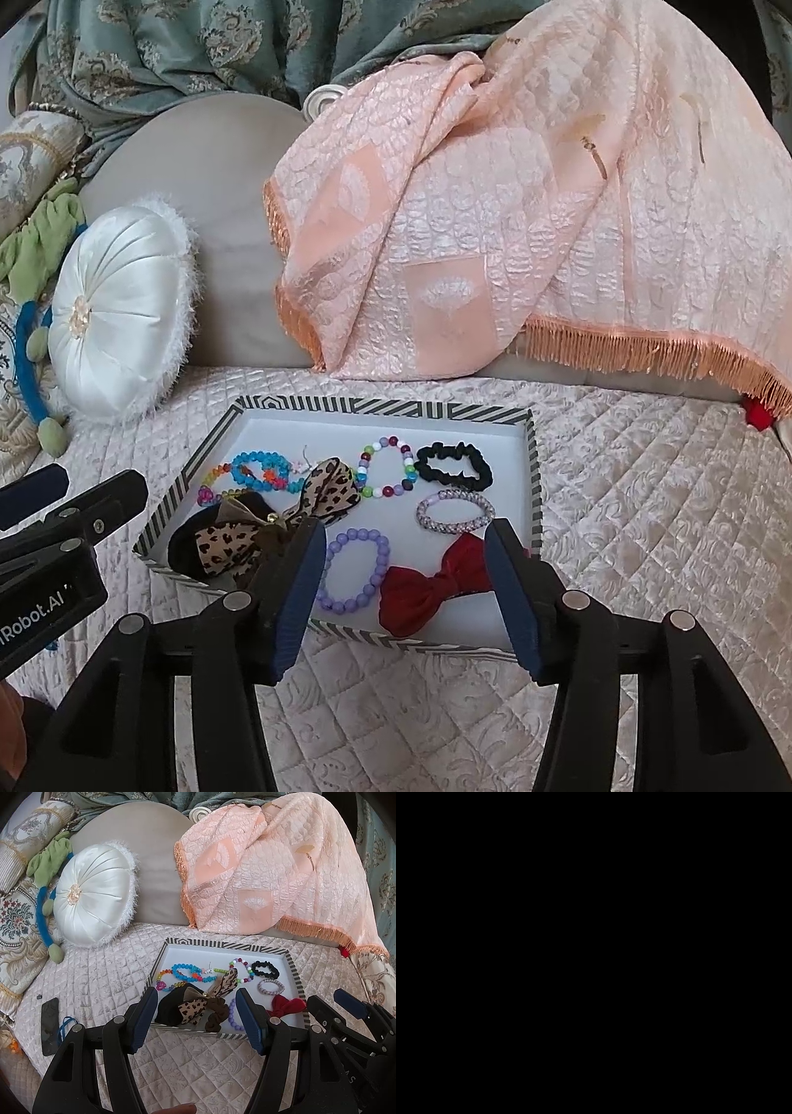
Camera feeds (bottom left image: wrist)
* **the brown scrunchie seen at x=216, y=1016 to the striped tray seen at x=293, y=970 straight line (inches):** 9.0
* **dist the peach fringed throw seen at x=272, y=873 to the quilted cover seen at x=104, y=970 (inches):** 21.4
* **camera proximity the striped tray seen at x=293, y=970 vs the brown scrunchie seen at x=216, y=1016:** brown scrunchie
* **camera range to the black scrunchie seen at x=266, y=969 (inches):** 14.1
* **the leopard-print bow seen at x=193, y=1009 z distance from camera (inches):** 9.6
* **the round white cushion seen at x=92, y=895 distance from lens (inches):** 13.9
